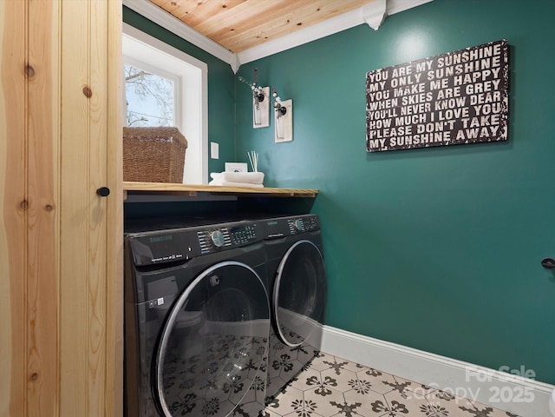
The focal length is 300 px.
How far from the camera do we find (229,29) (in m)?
2.11

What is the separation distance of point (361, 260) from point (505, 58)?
1333mm

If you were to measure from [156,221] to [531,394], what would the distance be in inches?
82.0

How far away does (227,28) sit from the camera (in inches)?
82.4

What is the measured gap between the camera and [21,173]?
73 centimetres

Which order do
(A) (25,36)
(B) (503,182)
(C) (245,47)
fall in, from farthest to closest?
(C) (245,47)
(B) (503,182)
(A) (25,36)

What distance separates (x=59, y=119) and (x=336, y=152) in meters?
1.61

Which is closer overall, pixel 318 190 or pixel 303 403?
pixel 303 403

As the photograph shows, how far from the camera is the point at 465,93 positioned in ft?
5.25

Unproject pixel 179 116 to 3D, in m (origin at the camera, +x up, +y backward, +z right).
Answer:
(0.71, -2.34, -0.76)

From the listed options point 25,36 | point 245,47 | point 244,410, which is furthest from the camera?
point 245,47

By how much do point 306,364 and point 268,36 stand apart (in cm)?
230

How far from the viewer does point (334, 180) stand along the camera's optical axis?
2084 millimetres

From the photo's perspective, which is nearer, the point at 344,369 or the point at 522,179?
the point at 522,179

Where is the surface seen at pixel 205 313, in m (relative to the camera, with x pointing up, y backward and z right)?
(-0.38, -1.09, -0.26)

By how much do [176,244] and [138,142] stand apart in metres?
0.52

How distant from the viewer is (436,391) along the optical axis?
1.71 meters

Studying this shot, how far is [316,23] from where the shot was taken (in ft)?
6.82

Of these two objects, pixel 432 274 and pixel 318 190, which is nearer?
pixel 432 274

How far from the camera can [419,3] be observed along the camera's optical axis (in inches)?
68.1

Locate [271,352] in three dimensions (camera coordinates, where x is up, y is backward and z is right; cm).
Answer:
(-73, -153, -3)

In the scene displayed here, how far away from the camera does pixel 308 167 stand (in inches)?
86.0

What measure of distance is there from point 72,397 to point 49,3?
1043 mm
